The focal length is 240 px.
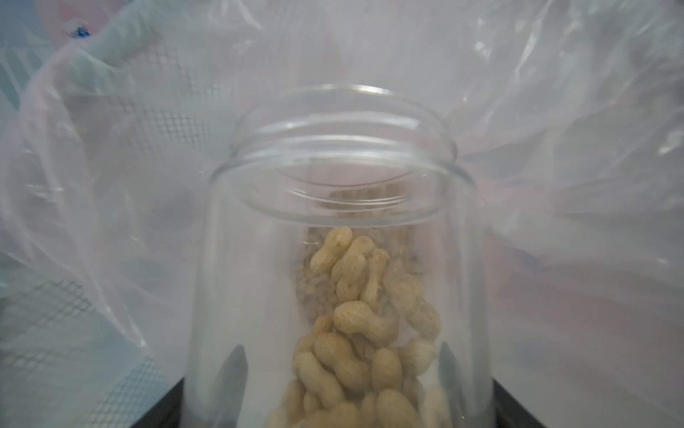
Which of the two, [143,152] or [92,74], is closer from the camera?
[92,74]

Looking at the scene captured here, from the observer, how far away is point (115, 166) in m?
0.097

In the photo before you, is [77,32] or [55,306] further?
[77,32]

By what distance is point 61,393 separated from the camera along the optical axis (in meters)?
0.096

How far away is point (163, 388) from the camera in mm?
120

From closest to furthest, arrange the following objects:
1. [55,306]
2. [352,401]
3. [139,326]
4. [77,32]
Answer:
1. [352,401]
2. [55,306]
3. [139,326]
4. [77,32]

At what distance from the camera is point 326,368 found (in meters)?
0.082

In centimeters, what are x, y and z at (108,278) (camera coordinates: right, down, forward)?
(-10.0, 2.4, 10.4)

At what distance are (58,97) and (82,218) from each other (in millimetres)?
40

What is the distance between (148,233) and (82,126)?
50 mm

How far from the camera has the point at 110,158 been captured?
95mm

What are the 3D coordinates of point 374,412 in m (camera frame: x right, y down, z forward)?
(0.010, 0.047, 0.062)

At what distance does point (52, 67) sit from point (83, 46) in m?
0.011

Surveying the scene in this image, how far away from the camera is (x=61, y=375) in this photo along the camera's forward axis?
0.097 m

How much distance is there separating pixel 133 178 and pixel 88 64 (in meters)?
0.040

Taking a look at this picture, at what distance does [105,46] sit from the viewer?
8.1cm

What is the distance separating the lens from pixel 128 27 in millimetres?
83

